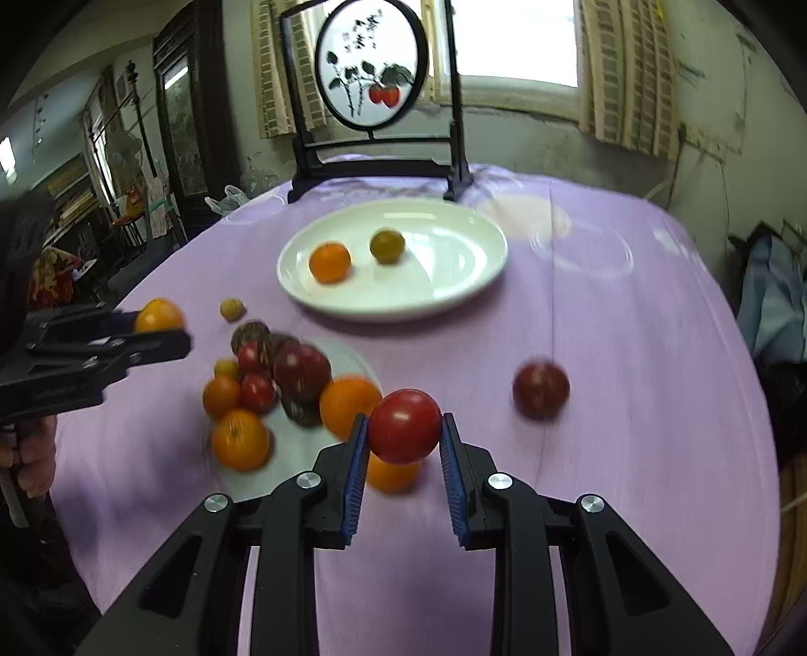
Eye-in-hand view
> Were both items moved onto the same ray from the camera without changing their distances, which would be the occluded one, the red tomato at column 404, row 424 or the orange at column 346, row 397?
a) the orange
b) the red tomato
a
> With focus locked on the orange at column 346, row 397, does the red tomato at column 404, row 424 sit in front of the focus or behind the focus?
a) in front of the focus
b) behind the focus
a
